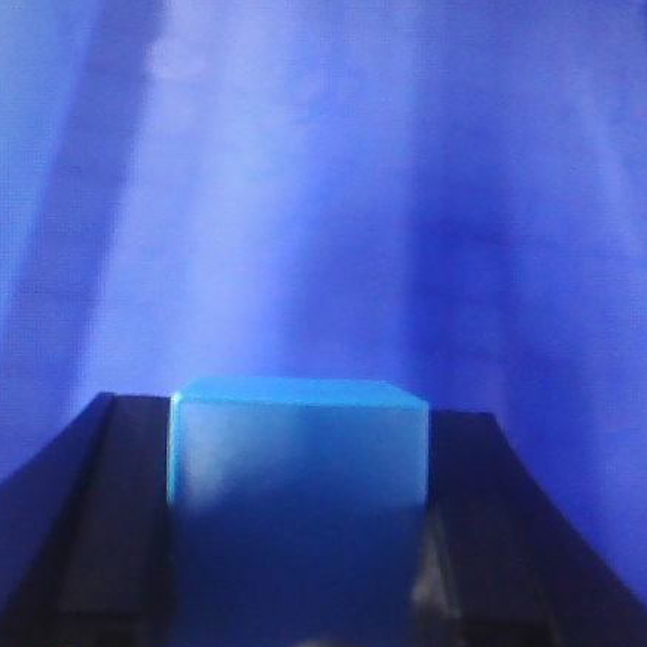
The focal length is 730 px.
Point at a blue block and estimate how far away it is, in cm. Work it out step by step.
Pixel: (298, 478)
Opposite edges: (171, 517), (422, 519)
Size in the image = √((422 - 171)² + (519 - 517)²) = 251 px
Physical size ≈ 3.2 cm
Depth = focal length × physical size / size in the image = 730 × 3.2 / 251 = 9.3 cm
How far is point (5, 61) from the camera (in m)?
0.272
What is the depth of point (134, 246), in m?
0.326
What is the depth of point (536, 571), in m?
0.079
